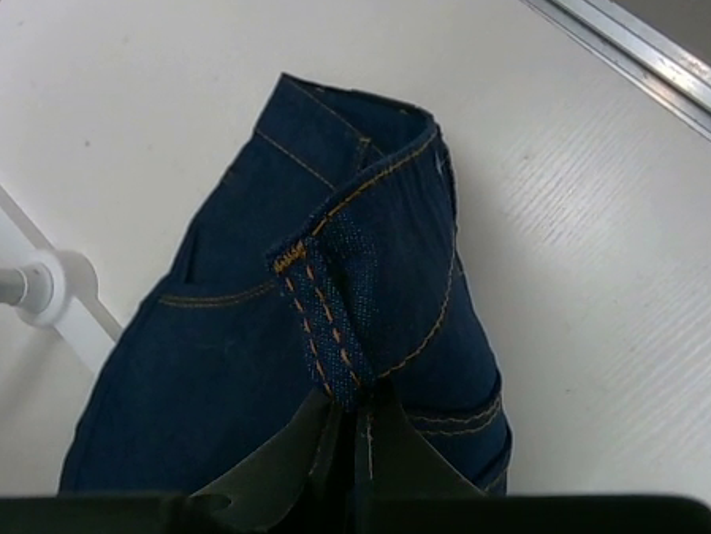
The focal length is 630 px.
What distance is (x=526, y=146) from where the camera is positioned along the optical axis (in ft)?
1.162

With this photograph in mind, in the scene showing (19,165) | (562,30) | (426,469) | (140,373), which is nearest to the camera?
(426,469)

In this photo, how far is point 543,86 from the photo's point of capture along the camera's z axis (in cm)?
35.5

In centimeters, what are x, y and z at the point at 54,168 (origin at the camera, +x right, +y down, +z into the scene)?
(-23.2, -7.5, 49.4)

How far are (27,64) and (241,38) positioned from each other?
20.3 centimetres

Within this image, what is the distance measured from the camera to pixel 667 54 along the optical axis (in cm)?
34.1

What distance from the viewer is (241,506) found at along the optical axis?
0.071m

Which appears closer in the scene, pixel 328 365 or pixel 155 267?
pixel 328 365

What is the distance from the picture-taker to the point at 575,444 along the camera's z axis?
32.2 cm

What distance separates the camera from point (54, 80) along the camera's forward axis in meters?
0.506

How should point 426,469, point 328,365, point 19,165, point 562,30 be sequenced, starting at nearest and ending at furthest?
point 426,469 < point 328,365 < point 562,30 < point 19,165

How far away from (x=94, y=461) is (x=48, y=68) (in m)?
0.309

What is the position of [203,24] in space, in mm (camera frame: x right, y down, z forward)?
(-107, -171, 455)

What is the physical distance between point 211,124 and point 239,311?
0.137m

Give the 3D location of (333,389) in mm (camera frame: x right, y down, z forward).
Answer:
(-4, 24, 121)

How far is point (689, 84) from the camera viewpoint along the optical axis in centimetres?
33.4

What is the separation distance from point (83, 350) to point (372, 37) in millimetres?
287

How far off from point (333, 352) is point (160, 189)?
0.360 meters

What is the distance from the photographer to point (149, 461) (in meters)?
0.405

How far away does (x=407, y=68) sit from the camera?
1.277 feet

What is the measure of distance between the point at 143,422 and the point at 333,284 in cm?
33.0

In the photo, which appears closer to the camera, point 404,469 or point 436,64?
point 404,469

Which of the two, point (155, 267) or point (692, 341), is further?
point (155, 267)
